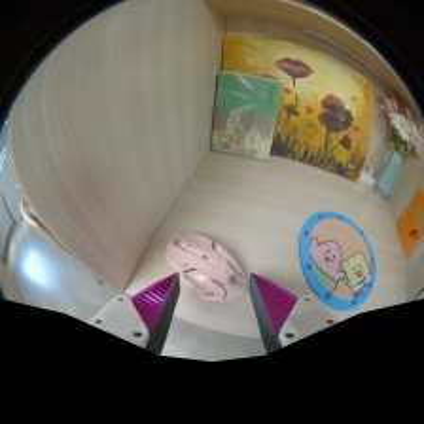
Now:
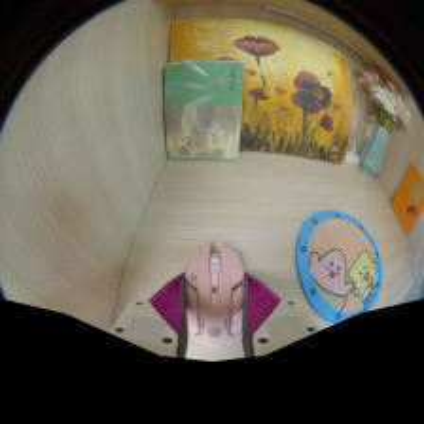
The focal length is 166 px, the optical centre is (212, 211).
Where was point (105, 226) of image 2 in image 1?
[161, 180]
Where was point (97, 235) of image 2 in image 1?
[155, 184]
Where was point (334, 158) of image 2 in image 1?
[350, 174]
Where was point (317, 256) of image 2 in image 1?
[316, 241]
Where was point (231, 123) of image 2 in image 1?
[266, 130]
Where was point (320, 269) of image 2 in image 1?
[318, 252]
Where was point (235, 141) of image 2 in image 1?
[268, 145]
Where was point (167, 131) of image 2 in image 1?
[214, 127]
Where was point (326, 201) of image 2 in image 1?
[334, 205]
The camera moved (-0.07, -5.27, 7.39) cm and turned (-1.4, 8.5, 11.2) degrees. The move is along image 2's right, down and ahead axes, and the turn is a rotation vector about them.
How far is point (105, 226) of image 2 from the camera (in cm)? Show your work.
Match in image 1: (161, 180)
Lens distortion: too large to triangulate
Depth ~ 16.3 cm
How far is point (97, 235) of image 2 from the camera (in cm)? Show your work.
Match in image 1: (155, 184)
Lens distortion: too large to triangulate
Depth ~ 14.8 cm
